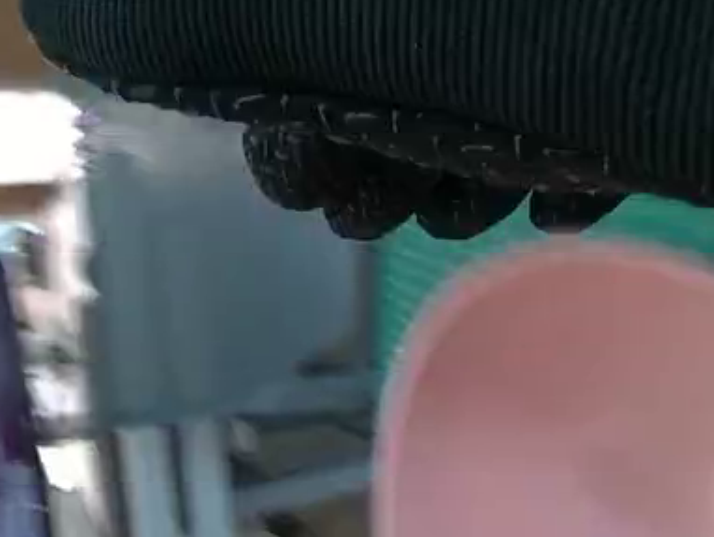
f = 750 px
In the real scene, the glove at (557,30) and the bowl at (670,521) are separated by fifteen centimetres, point to point.
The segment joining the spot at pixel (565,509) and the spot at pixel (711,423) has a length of four centimetres.
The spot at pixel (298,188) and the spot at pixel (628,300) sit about nine centimetres from each other.
